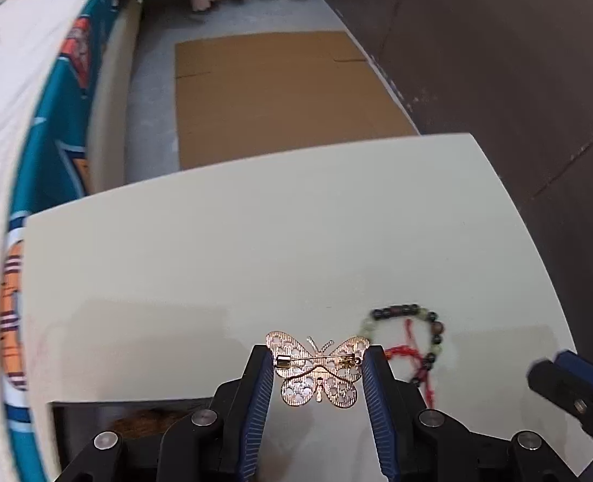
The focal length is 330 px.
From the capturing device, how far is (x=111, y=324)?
0.195m

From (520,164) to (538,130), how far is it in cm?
9.6

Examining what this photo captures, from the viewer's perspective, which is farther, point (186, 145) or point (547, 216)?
point (186, 145)

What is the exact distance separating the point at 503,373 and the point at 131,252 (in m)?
0.294

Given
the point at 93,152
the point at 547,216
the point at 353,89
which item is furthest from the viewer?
the point at 353,89

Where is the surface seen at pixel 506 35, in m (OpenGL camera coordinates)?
(0.454, 0.474, -0.528)

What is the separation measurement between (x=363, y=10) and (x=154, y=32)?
83.1cm

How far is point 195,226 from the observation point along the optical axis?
0.234m

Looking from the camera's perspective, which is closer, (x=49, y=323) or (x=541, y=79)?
(x=49, y=323)

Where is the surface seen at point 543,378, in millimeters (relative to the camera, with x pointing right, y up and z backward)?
(128, -69, -126)

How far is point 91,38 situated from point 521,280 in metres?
0.751

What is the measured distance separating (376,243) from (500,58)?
2.190 feet

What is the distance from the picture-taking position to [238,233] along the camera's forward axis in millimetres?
235

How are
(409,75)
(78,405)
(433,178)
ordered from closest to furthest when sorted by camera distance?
1. (78,405)
2. (433,178)
3. (409,75)

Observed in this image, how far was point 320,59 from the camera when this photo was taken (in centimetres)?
106.9

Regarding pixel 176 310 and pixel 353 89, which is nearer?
pixel 176 310

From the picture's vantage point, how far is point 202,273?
21.9 centimetres

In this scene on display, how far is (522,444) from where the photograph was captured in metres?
0.055

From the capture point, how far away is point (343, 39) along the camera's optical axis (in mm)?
1160

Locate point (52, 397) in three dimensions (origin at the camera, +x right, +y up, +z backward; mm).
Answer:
(-171, -102, -164)

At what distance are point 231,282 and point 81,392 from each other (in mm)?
132

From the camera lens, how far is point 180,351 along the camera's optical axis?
195 millimetres

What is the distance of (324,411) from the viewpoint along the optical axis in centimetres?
18.8
